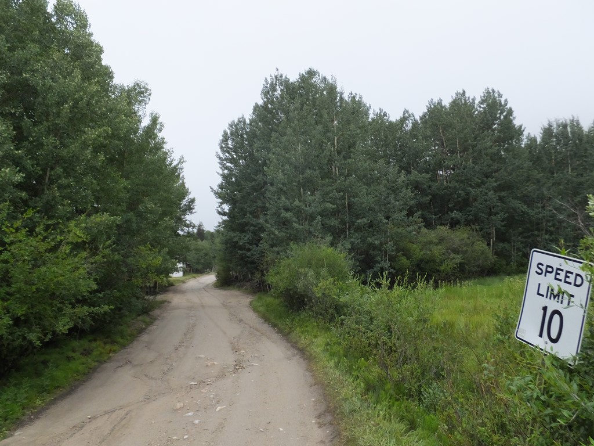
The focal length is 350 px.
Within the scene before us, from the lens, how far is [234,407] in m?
6.41

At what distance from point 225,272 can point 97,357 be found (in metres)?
31.4

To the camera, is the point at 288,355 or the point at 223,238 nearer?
the point at 288,355

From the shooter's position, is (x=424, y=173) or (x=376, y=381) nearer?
(x=376, y=381)

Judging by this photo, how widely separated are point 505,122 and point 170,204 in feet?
122

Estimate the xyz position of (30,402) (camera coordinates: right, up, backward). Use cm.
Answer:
(-533, -359, -691)

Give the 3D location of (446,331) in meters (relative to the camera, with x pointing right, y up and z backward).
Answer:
(3.36, -2.44, -7.77)

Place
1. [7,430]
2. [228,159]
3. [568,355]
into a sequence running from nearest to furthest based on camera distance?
[568,355]
[7,430]
[228,159]

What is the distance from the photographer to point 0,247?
22.9 feet

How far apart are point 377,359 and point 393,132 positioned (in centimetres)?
3479

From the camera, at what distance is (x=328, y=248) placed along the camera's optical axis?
47.1ft

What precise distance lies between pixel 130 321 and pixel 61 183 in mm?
8425

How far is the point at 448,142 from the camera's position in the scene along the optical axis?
1465 inches

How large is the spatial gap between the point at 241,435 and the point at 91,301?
7.68m

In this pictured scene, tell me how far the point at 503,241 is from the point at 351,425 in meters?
38.6

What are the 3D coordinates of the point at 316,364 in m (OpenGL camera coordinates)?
(0.49, -3.55, -8.65)

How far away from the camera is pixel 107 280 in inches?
476

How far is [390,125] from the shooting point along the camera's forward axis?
38.1m

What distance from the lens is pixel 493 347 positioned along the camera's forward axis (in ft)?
17.3

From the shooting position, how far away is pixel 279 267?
1661 centimetres

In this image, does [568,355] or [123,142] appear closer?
[568,355]

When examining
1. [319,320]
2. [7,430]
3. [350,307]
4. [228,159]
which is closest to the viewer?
[7,430]

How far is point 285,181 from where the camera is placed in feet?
68.8
